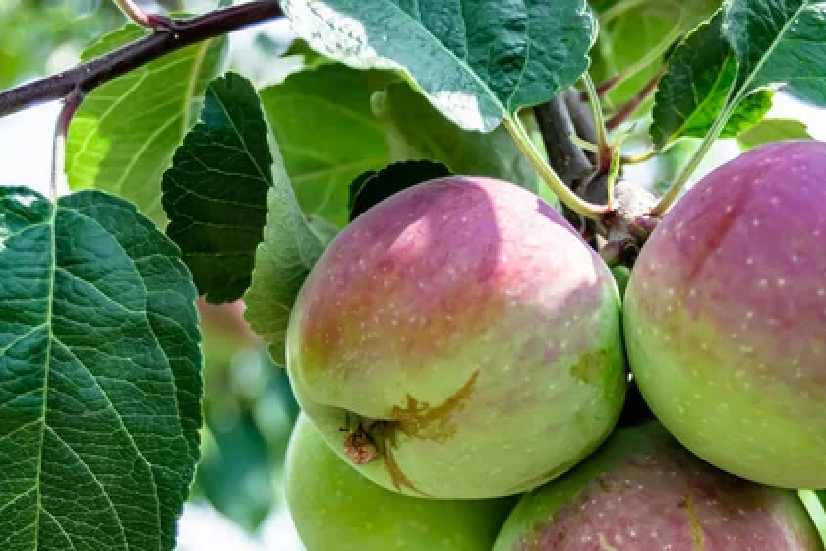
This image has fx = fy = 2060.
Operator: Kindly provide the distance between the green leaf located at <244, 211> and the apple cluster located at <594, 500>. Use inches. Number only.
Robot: 4.3
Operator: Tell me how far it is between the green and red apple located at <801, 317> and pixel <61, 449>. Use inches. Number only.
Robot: 6.4
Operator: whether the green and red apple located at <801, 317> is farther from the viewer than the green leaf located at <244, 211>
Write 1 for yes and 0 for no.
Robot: 0
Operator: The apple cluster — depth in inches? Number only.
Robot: 17.8
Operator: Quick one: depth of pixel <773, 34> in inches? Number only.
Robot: 18.6
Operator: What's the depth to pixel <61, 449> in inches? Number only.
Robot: 17.5
